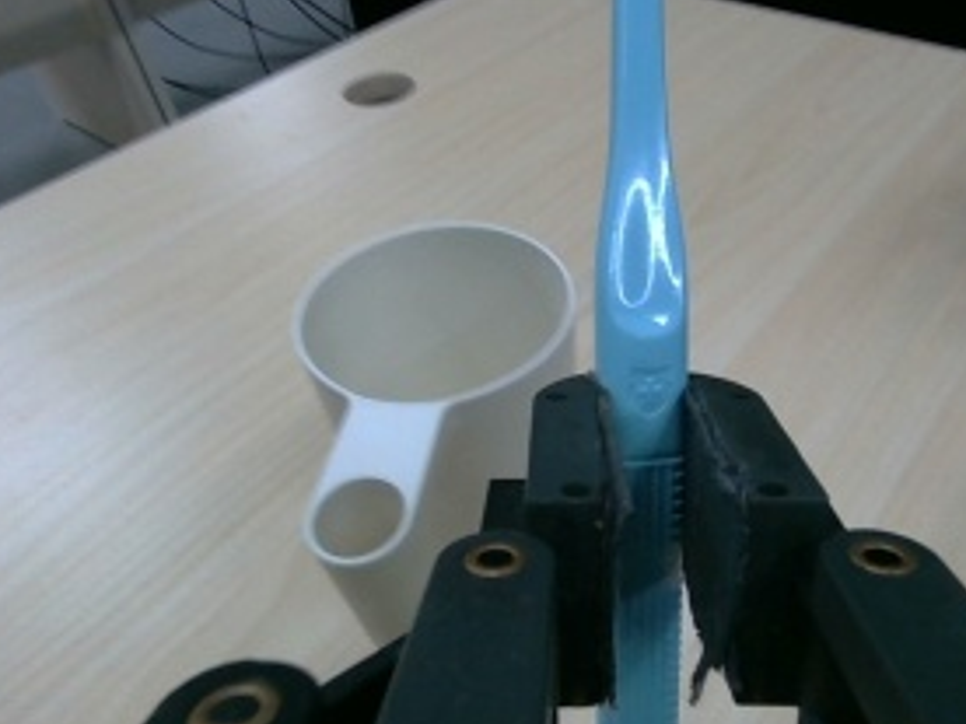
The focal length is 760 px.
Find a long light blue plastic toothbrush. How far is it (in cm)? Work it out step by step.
Location: (638, 239)
Edges: (603, 384), (684, 384)
Span in pixels = 684 - 603 = 81 px
Actual span ≈ 1.0 cm
Depth = focal length × actual span / span in pixels = 760 × 1.0 / 81 = 9.4 cm
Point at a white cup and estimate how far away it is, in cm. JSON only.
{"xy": [435, 327], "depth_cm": 25.1}
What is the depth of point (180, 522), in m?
0.274
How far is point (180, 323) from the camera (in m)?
0.350
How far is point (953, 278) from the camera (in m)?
0.350
